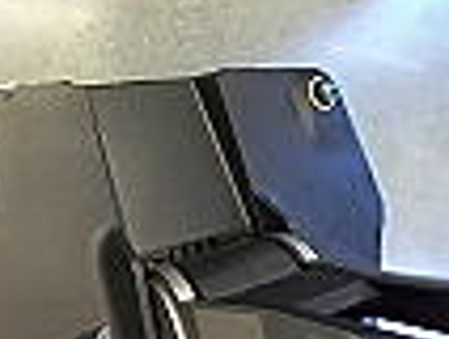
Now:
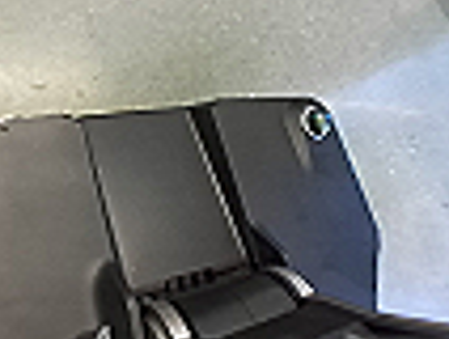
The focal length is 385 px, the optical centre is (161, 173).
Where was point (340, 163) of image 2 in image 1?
[345, 132]
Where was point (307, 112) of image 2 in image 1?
[313, 82]
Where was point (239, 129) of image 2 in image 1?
[244, 98]
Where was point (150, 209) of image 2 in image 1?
[154, 178]
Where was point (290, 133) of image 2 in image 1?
[295, 103]
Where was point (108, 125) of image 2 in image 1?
[112, 94]
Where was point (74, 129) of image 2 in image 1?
[78, 96]
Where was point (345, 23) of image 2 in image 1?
out of view
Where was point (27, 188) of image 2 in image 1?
[32, 154]
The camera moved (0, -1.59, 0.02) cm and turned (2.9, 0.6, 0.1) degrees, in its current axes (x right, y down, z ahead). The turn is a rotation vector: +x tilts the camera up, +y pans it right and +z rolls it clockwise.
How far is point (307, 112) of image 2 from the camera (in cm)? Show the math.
Same point in image 1: (313, 82)
Lens distortion: small
Corrected for the turn = (313, 82) rotated by (-2.9, -0.6, -0.1) degrees = (307, 102)
Disparity in y = 102 - 112 = -10 px
Pixels from centre = 102 - 173 = -71 px
Depth = (focal length · move down - pixels from centre · move ahead) / disparity = (385 · (-1.59) - (-71) · 0.02) / (-10) = (-612.15 - (-1.42)) / (-10) = -610.73 / (-10) = 61.1 cm
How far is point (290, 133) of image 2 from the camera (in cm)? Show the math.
Same point in image 1: (295, 103)
Lens distortion: small
Corrected for the turn = (295, 103) rotated by (-2.9, -0.6, -0.1) degrees = (289, 123)
Disparity in y = 123 - 133 = -10 px
Pixels from centre = 123 - 173 = -50 px
Depth = (focal length · move down - pixels from centre · move ahead) / disparity = (385 · (-1.59) - (-50) · 0.02) / (-10) = (-612.15 - (-1)) / (-10) = -611.15 / (-10) = 61.1 cm
